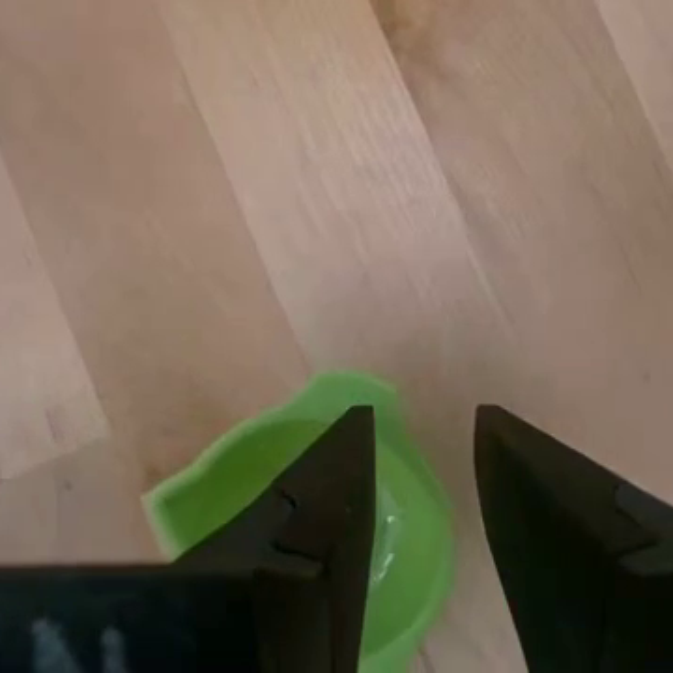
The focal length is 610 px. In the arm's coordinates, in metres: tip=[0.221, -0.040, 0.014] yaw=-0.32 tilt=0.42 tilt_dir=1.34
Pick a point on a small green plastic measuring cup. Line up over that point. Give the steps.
Small green plastic measuring cup: pixel (417, 543)
Spot straight below the gripper: (429, 424)
Gap right in the image ~ -0.003 m
Gap up in the image ~ -0.027 m
Image right, in the arm's axes = (cos(yaw), sin(yaw)) = (cos(-0.32), sin(-0.32)) = (0.949, -0.315)
Image up, in the arm's axes = (-sin(yaw), cos(yaw)) = (0.315, 0.949)
Move = gap right * image right + gap up * image up = -0.003 * (0.949, -0.315) + (-0.027) * (0.315, 0.949) = (-0.011, -0.025) m
Goal = tip + move = (0.221, -0.040) + (-0.011, -0.025) = (0.210, -0.065) m
Length of the move = sqrt((-0.011)**2 + (-0.025)**2) = 0.027 m
Already lined up (within 0.02 m)? 0.027 >= 0.02, so no
